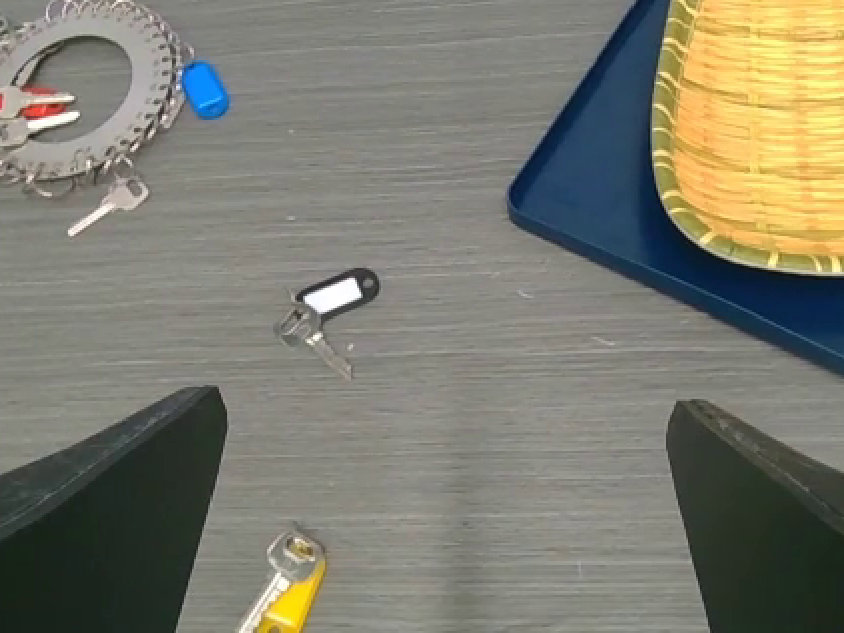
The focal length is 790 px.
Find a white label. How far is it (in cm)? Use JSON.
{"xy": [345, 291], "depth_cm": 42.5}
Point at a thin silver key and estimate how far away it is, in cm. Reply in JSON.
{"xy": [301, 325], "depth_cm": 42.0}
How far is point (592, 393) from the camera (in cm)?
39.0
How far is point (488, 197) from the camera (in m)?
0.445
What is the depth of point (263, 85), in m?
0.497
